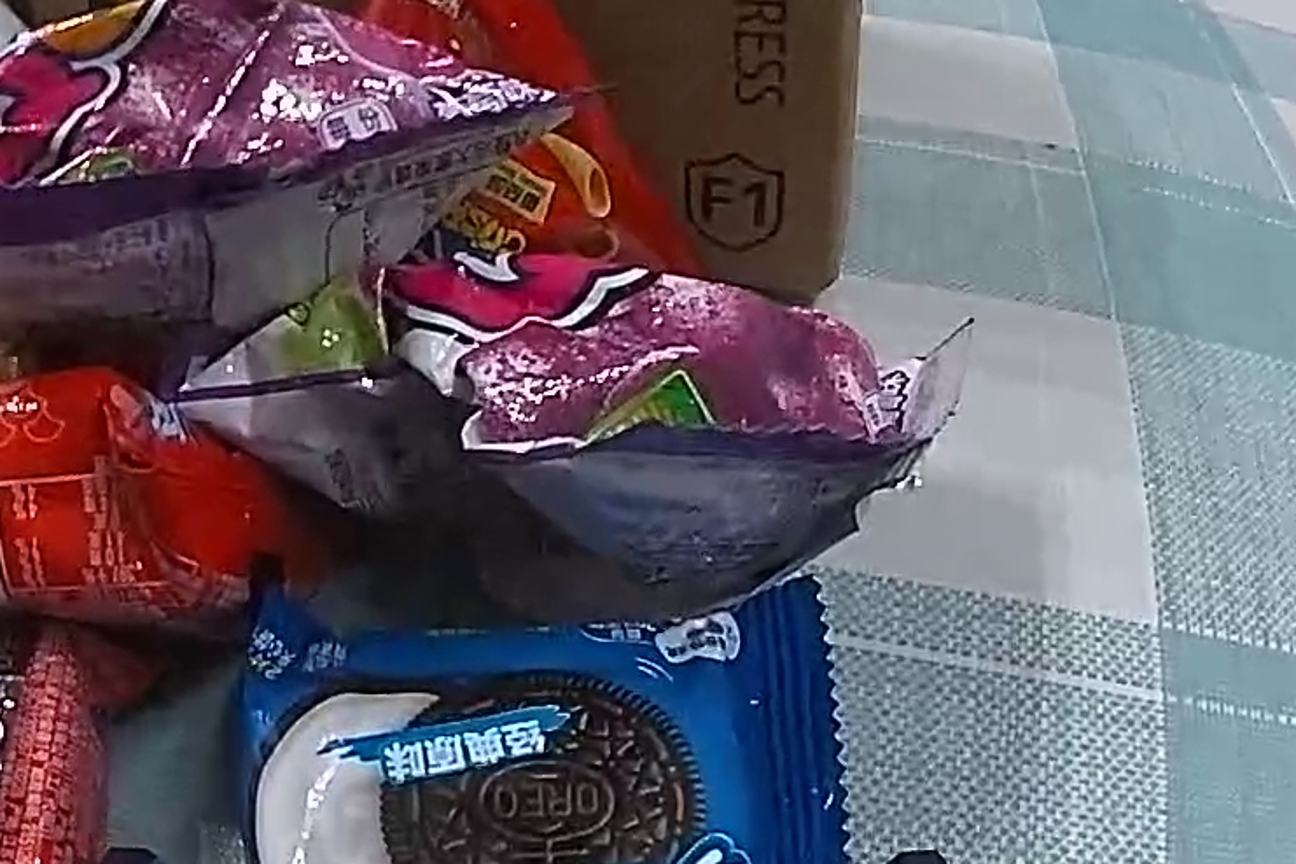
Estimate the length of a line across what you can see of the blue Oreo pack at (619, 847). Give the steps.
Physical size ≈ 6.4 cm
Endpoints: (251, 857), (846, 841)
Apparent size = √((846 − 251)² + (857 − 841)²) = 595 px
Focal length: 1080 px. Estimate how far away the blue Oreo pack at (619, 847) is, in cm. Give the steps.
Depth = focal length × physical size / apparent size = 1080 × 6.4 / 595 = 11.6 cm
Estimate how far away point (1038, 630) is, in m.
0.149
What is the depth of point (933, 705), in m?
0.143
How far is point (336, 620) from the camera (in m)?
0.155
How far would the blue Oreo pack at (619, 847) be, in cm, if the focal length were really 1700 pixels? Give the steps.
Depth = focal length × physical size / apparent size = 1700 × 6.4 / 595 = 18.3 cm
